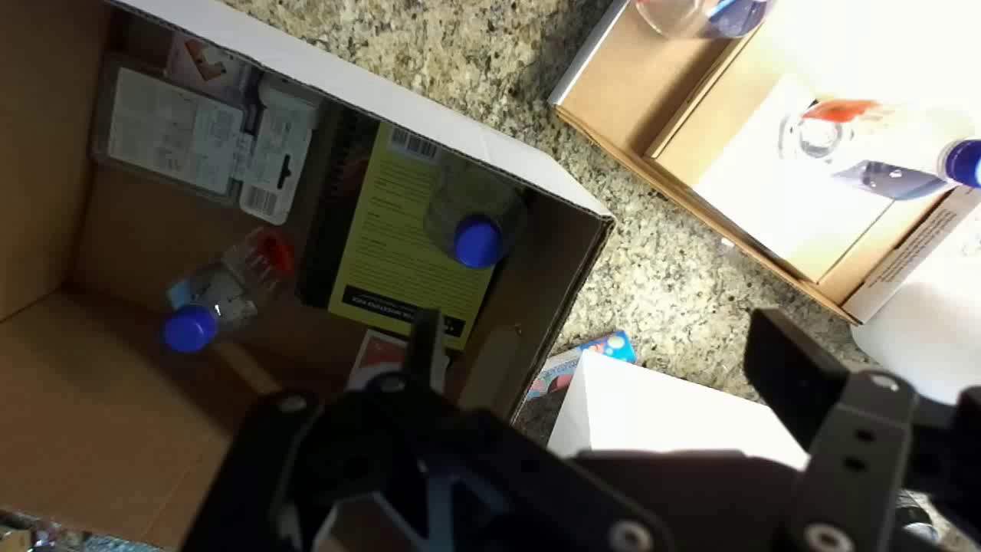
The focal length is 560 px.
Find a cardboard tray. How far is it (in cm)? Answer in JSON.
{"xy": [675, 180], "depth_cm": 53.9}
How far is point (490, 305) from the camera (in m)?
0.522
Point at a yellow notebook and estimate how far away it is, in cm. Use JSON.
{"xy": [383, 246], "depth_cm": 52.4}
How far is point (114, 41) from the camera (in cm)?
47.1
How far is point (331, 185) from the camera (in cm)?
52.8
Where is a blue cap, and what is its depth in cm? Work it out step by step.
Location: (479, 241)
Opposite edges: (477, 214), (477, 268)
Span in pixels = 268 - 214 = 54 px
Physical span ≈ 3.3 cm
Distance from the camera = focal length · physical span / span in pixels = 560 · 3.3 / 54 = 34.2 cm
